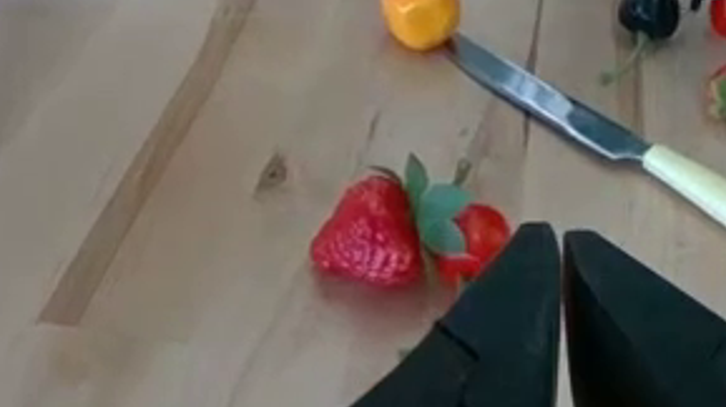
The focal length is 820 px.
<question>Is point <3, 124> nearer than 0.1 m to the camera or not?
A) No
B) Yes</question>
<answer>A</answer>
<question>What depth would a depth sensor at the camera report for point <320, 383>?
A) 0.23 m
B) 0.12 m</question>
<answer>A</answer>
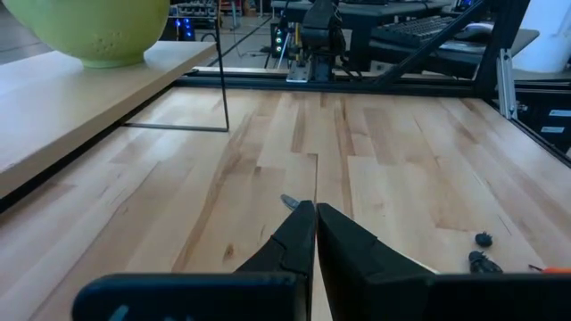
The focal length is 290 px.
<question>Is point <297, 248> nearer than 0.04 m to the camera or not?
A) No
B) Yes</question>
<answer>A</answer>
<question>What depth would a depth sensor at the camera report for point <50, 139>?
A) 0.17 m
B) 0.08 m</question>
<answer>A</answer>
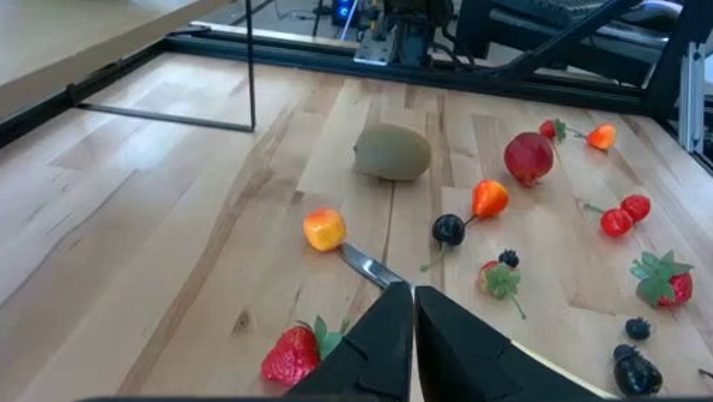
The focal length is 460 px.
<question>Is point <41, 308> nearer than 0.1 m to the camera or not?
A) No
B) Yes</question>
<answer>A</answer>
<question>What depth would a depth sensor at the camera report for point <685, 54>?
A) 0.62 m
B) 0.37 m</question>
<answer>A</answer>
